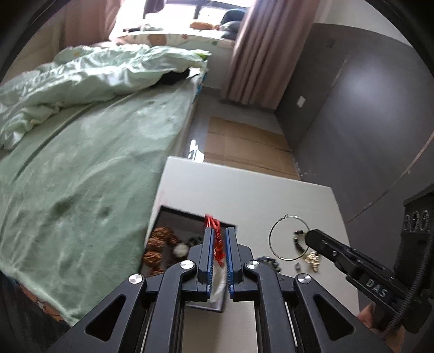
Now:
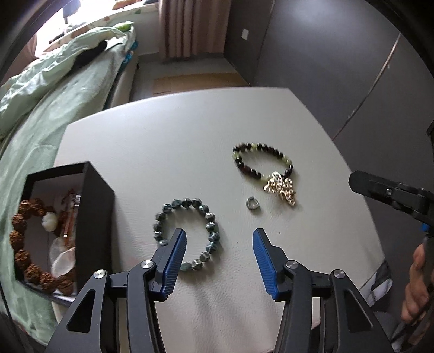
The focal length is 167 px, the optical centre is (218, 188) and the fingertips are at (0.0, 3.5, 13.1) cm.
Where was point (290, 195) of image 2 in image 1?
[316, 265]
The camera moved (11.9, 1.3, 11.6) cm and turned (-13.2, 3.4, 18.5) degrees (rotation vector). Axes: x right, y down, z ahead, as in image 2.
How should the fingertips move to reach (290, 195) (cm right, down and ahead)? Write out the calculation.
Match in image 1: (316, 265)
Lens distortion: too large to triangulate
Depth ≈ 16.9 cm
Right of the camera ≈ 7.9 cm
Down from the camera ≈ 0.7 cm
From the fingertips = (right, down, depth) - fingertips = (7.9, 0.7, 16.9) - (0.0, 3.5, 13.1) = (7.9, -2.8, 3.8) cm
If I closed now, would that point be between the fingertips? no
